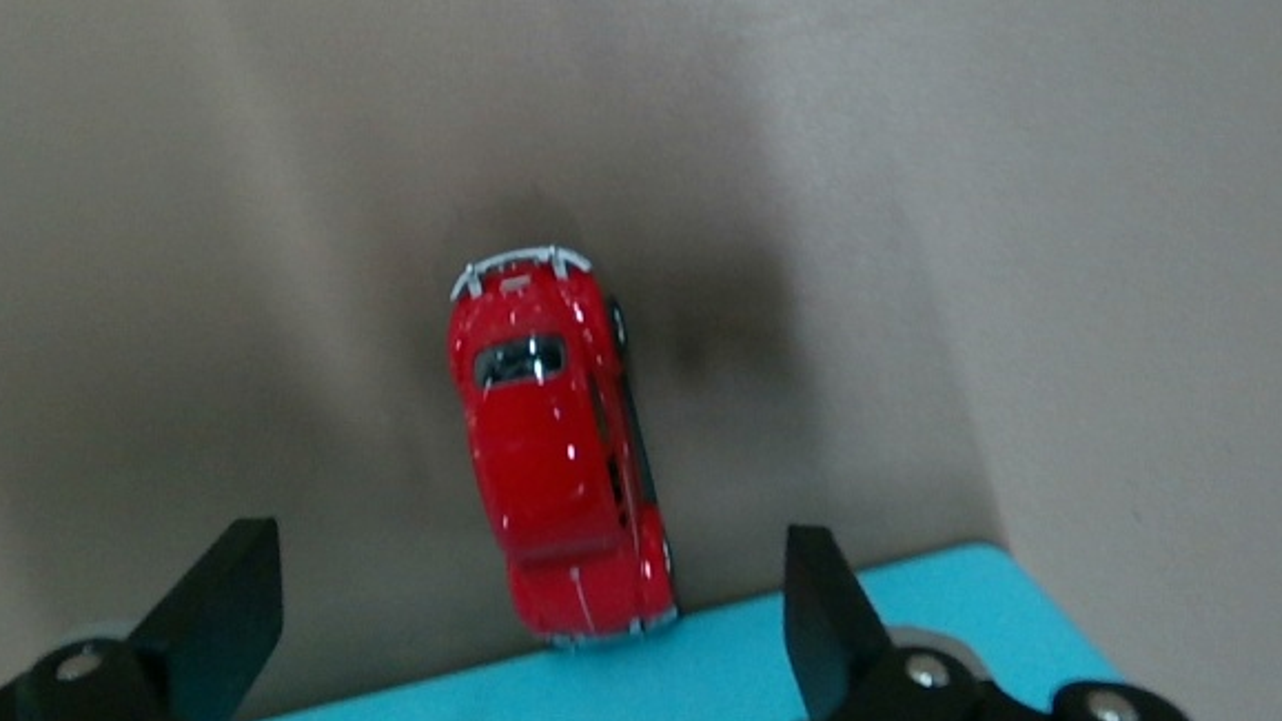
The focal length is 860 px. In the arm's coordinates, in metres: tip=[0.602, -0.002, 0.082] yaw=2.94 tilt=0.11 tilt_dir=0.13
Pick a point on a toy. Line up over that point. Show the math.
Toy: pixel (553, 451)
Spot straight below the gripper: (572, 447)
Gap right in the picture ≈ -0.005 m
Gap up in the picture ≈ -0.001 m
Picture right, in the arm's axes = (cos(yaw), sin(yaw)) = (cos(2.94), sin(2.94)) = (-0.980, 0.200)
Picture up, in the arm's axes = (-sin(yaw), cos(yaw)) = (-0.200, -0.980)
Move = gap right · picture right + gap up · picture up = -0.005 · (-0.980, 0.200) + (-0.001) · (-0.200, -0.980) = (0.005, 0.000) m
Goal = tip + move = (0.602, -0.002) + (0.005, 0.000) = (0.607, -0.002) m
Distance to move = √(0.005² + 0.000²) = 0.005 m
Lined up before moving (within 0.02 m)? 0.005 < 0.02, so yes
